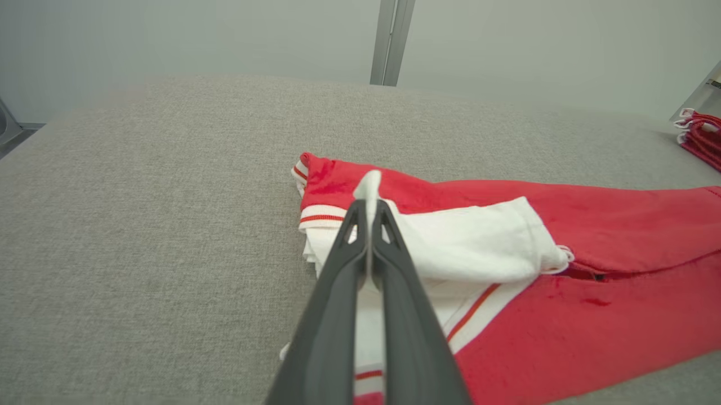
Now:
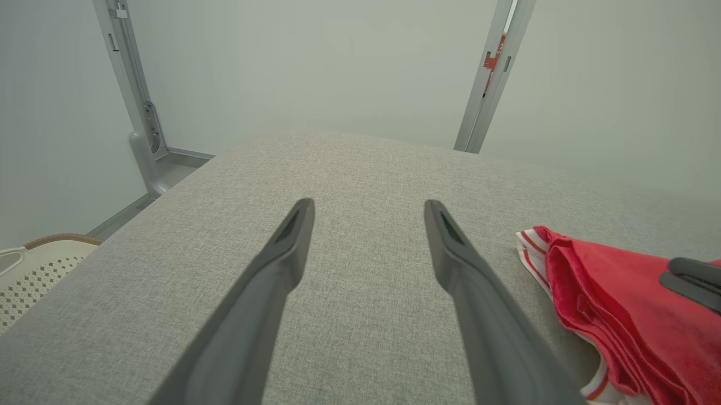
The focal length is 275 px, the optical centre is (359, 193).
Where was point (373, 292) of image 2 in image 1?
[235, 279]
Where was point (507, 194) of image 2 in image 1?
[412, 127]
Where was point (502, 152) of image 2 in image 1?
[419, 83]
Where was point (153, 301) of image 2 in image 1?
out of view
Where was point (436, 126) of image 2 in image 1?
[347, 59]
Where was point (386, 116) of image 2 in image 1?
[287, 51]
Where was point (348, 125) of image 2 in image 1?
[246, 67]
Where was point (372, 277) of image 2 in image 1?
[236, 259]
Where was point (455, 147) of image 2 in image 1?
[370, 82]
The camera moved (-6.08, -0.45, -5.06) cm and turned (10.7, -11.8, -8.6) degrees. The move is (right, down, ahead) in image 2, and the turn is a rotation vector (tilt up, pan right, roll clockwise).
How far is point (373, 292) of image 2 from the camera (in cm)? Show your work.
In image 1: (235, 279)
Lens distortion: small
Without the rotation = (235, 279) rotated by (-10.7, 11.8, 8.6) degrees = (277, 315)
Parallax in x = 277 - 373 = -96 px
Pixels from centre = 277 - 359 = -82 px
Depth = (focal length · move right - pixels from centre · move ahead) / parallax = (275 · (-6.08) - (-82) · (-5.06)) / (-96) = (-1672 - 414.92) / (-96) = -2086.92 / (-96) = 21.7 cm
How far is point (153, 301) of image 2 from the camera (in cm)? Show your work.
In image 1: out of view, so can't triangulate
Depth by eye ≈ 19.8 cm
